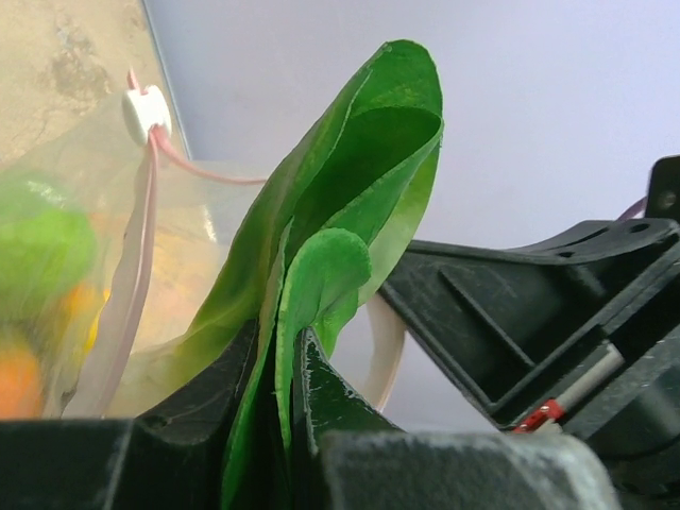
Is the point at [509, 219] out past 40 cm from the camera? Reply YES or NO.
YES

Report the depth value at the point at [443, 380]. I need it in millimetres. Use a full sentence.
From the lens, the point at [443, 380] is about 654 mm away.

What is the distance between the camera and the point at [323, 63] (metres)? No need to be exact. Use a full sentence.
The point at [323, 63] lies at roughly 0.61 m from the camera.

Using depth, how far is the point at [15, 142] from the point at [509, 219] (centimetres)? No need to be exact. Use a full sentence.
The Euclidean distance from the point at [15, 142] to the point at [509, 219] measures 54 cm.

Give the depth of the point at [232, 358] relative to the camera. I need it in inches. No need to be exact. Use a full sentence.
The point at [232, 358] is at a depth of 4 in.

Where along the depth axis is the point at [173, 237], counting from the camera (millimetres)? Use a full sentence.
From the lens, the point at [173, 237] is about 546 mm away.

